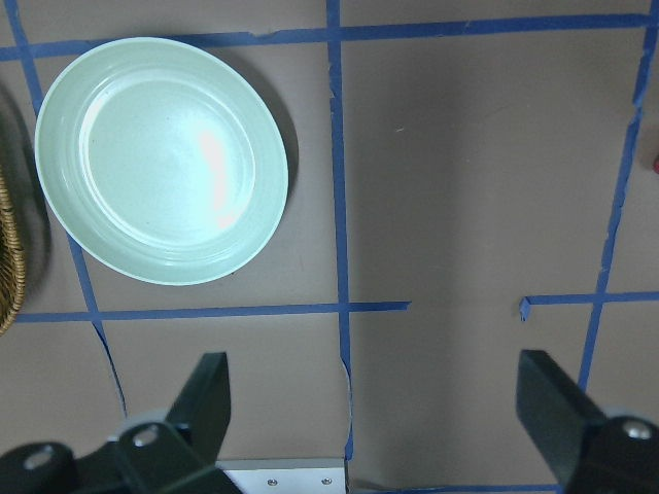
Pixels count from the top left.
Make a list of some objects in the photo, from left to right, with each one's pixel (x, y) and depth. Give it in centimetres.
1. brown wicker basket: [12, 265]; 40.3 cm
2. light green plate: [161, 161]; 39.1 cm

